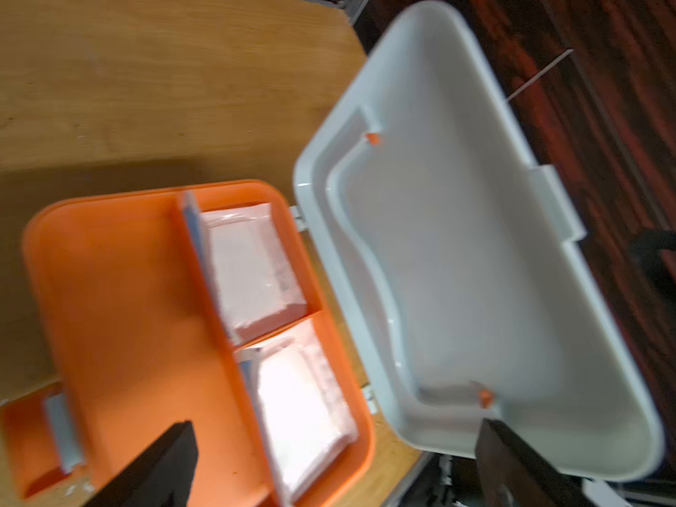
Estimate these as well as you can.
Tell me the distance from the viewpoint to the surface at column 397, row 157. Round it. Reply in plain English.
The distance between the camera and the surface at column 397, row 157 comes out to 0.20 metres.

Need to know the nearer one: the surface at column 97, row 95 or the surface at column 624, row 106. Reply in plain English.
Comparing the surface at column 97, row 95 with the surface at column 624, row 106, the nearer to the camera is the surface at column 97, row 95.

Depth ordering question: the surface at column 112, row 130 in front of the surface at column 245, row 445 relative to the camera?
No.

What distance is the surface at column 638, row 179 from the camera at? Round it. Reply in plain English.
The camera is separated from the surface at column 638, row 179 by 0.43 metres.

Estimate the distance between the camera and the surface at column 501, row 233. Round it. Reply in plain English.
The camera sees the surface at column 501, row 233 at a depth of 0.16 metres.

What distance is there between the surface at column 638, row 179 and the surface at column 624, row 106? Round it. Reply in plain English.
Taking depth into account, the surface at column 638, row 179 and the surface at column 624, row 106 are 0.09 metres apart.

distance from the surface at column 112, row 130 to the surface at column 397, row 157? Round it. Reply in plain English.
In the real scene, the surface at column 112, row 130 and the surface at column 397, row 157 are separated by 0.30 metres, point to point.

